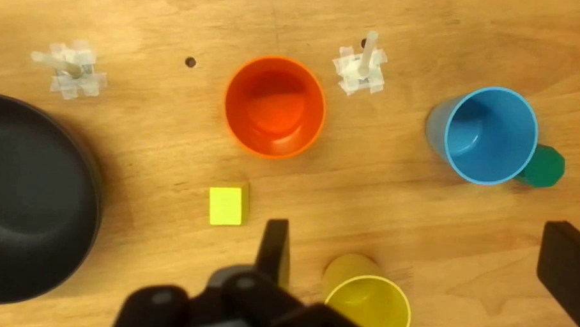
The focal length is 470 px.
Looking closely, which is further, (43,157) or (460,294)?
(460,294)

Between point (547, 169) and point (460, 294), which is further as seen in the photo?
point (460, 294)

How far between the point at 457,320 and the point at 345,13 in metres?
0.332

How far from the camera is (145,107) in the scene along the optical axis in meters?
0.438

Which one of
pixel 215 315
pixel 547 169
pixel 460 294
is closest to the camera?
pixel 215 315

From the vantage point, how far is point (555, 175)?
1.369ft

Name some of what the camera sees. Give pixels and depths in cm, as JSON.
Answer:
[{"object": "green block", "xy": [543, 167], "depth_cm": 41.7}, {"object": "yellow cup", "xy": [370, 306], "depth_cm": 45.1}, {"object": "yellow block", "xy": [227, 206], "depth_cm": 42.5}, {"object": "black bowl", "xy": [10, 192], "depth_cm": 44.4}]

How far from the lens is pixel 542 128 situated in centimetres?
45.0

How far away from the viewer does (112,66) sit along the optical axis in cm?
43.2

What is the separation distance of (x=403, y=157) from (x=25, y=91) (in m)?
0.347

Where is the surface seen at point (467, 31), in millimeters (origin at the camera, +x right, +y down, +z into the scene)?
(167, -123, 432)

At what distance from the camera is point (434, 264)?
1.543 ft

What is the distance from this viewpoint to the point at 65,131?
378mm

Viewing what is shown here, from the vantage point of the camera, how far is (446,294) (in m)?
0.476

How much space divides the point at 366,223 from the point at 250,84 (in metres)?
0.175

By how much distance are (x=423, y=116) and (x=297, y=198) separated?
14.5cm

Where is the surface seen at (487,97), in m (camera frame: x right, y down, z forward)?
(0.168, -0.056, 0.390)

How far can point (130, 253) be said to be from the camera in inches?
18.13
